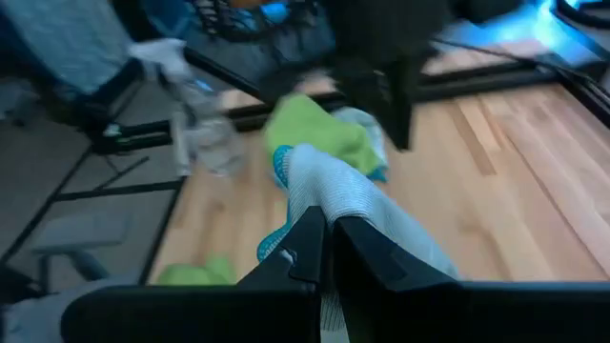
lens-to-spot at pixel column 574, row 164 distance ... 44.8 cm.
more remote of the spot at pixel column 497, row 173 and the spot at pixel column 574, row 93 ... The spot at pixel column 574, row 93.
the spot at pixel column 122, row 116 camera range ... 276.4 cm.
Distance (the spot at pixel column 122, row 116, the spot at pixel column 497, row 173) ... 302.9 cm.
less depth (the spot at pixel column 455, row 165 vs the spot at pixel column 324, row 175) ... The spot at pixel column 324, row 175.
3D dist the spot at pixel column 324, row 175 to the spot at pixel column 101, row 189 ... 247.2 cm.
